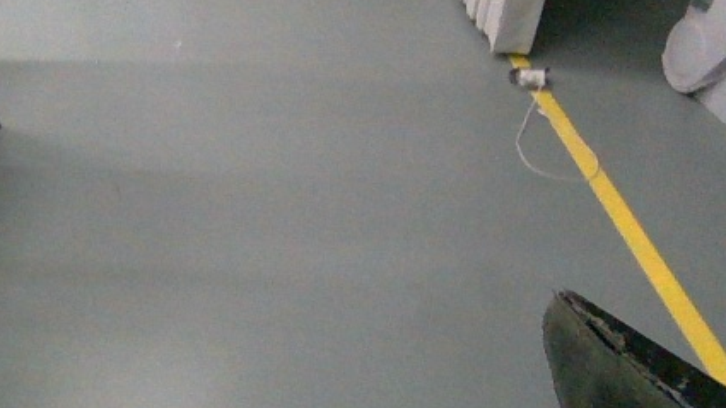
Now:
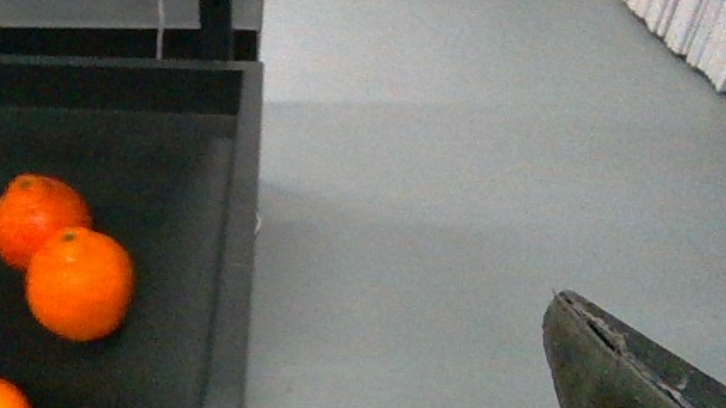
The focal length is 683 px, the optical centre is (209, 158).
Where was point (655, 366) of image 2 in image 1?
on the gripper
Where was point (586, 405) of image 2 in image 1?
on the gripper
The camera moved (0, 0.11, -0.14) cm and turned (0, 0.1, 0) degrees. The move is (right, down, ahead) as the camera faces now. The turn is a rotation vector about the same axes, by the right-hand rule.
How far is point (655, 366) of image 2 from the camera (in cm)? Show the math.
Same point in image 1: it moves with the camera, so can't triangulate
Depth by eye ≈ 8.0 cm
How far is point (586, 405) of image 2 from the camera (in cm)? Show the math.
Same point in image 1: it moves with the camera, so can't triangulate
Depth by eye ≈ 8.9 cm
